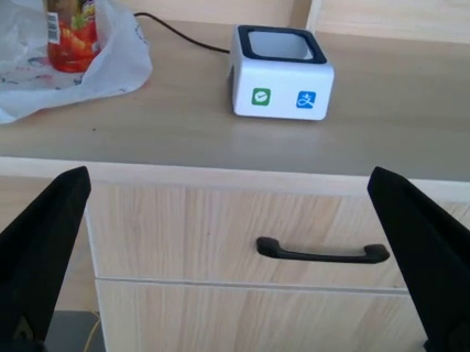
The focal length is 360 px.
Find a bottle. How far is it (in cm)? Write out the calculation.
Pixel: (72, 47)
Endpoints: (48, 30), (95, 29)
Size in pixels = √((95 − 48)² + (30 − 29)²) = 47 px
Physical size ≈ 5.4 cm
Depth = focal length × physical size / size in pixels = 360 × 5.4 / 47 = 41.4 cm
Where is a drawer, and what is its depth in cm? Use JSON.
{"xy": [175, 233], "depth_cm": 35.3}
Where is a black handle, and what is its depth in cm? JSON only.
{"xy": [375, 255], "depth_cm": 35.8}
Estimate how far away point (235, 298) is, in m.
0.42
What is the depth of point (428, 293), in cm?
9.7
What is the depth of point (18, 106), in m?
0.31
